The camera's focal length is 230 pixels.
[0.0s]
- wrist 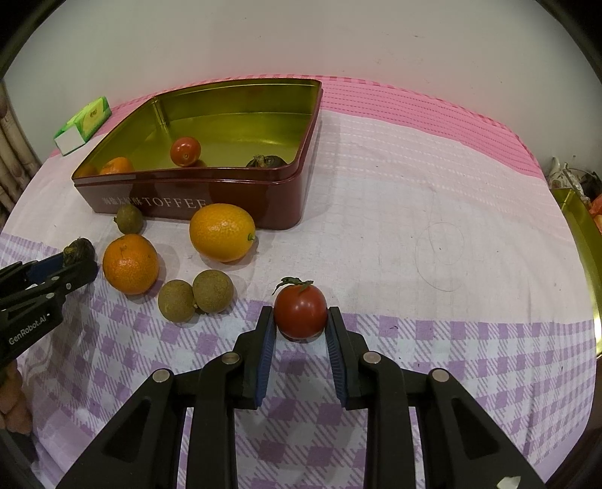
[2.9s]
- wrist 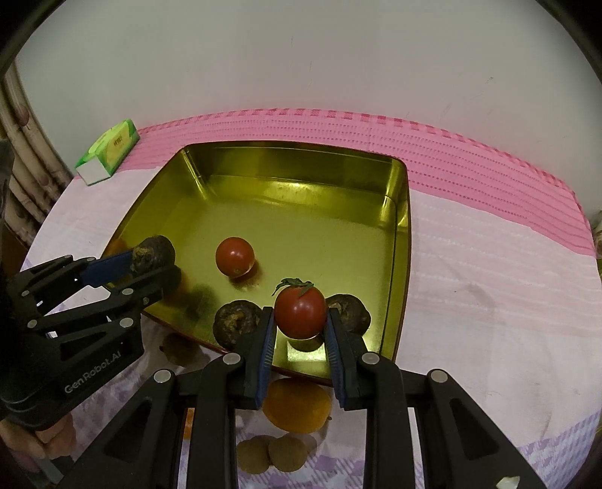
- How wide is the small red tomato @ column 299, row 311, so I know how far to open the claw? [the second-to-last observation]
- Roughly 1.0in.
